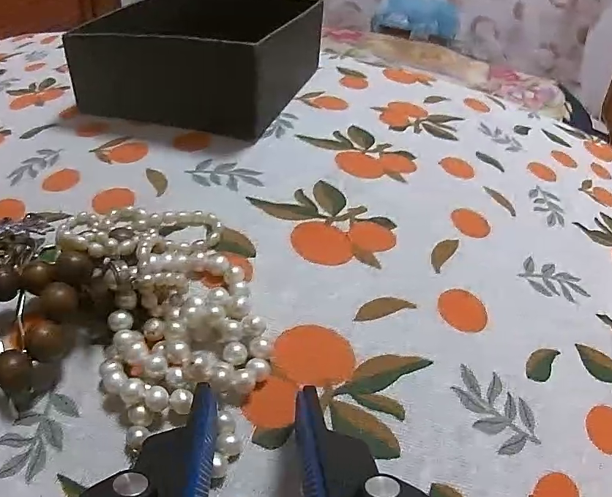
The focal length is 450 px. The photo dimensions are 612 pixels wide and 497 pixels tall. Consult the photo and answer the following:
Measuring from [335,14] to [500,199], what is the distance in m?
2.008

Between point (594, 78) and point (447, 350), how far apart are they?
87.97 inches

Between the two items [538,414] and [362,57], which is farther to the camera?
[362,57]

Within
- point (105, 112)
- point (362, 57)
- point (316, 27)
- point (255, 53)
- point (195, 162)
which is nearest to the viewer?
point (255, 53)

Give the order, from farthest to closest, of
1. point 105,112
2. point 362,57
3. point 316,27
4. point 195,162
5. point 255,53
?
point 362,57
point 316,27
point 105,112
point 195,162
point 255,53

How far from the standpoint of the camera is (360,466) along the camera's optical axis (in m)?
0.085

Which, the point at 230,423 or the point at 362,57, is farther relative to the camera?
the point at 362,57

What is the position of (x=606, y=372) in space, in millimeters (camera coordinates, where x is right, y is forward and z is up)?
(126, 152, -47)

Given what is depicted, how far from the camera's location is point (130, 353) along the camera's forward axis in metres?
0.127

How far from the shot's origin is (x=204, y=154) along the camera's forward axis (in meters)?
0.229

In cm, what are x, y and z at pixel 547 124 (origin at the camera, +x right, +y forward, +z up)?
(19.2, 31.2, 10.0)

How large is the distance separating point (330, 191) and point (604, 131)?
2133 mm

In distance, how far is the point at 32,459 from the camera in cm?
10.7

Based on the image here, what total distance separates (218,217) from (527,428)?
0.488 feet

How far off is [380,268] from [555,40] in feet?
6.839

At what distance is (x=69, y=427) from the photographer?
118 millimetres

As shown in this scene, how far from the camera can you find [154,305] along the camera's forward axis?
13.9cm

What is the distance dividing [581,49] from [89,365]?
7.358 feet

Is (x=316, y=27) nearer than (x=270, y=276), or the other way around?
(x=270, y=276)

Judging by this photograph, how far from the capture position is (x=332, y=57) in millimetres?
346

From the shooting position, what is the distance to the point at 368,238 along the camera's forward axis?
0.191 metres

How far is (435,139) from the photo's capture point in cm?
26.4

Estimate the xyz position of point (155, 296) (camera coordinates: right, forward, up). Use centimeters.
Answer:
(-4.9, 14.2, -1.5)
